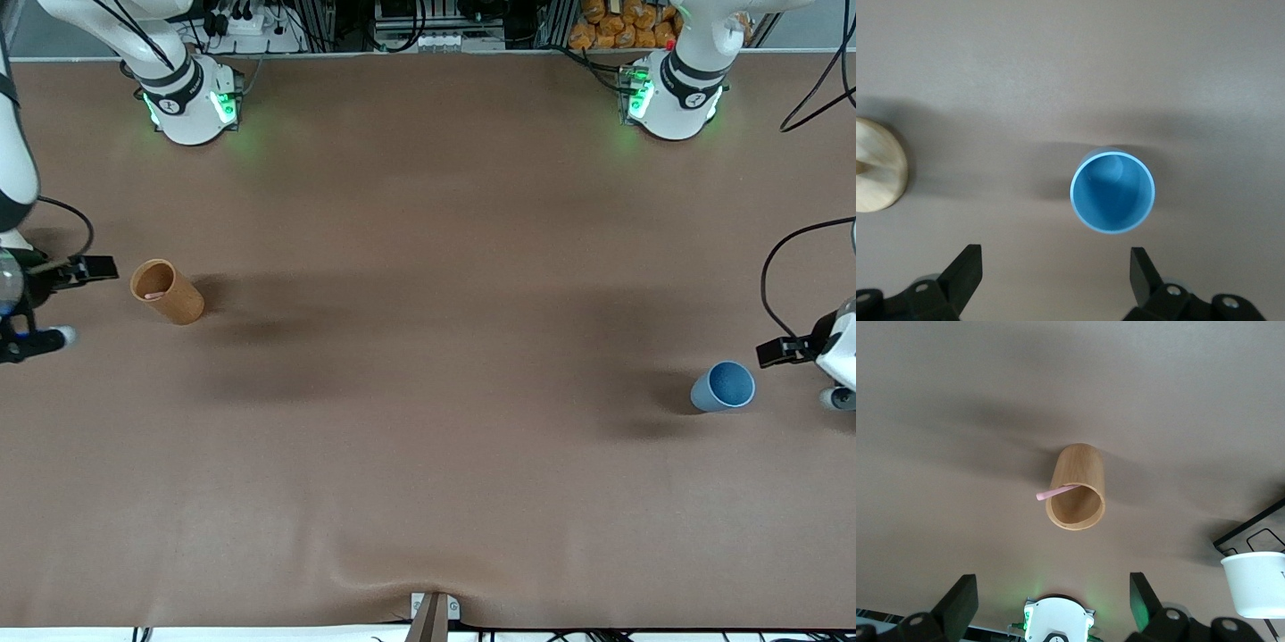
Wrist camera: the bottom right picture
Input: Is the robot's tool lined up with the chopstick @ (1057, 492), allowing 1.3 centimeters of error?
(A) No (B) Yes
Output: A
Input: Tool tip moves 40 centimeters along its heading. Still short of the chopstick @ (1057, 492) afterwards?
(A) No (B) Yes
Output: A
